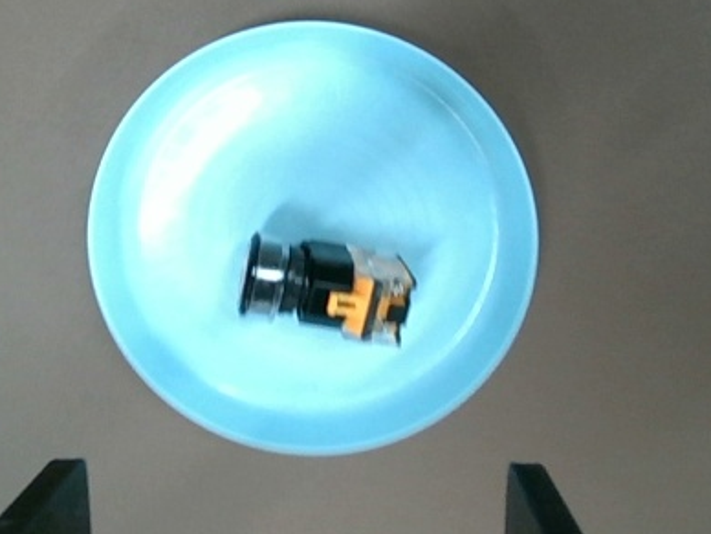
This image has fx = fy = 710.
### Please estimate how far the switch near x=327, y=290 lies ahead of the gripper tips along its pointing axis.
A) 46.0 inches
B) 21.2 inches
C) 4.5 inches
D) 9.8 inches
C

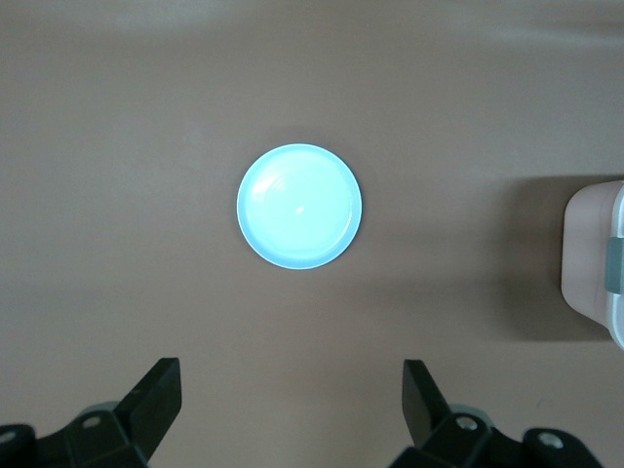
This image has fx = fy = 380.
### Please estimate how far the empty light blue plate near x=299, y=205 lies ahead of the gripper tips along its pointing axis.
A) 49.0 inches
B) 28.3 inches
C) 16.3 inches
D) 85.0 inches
C

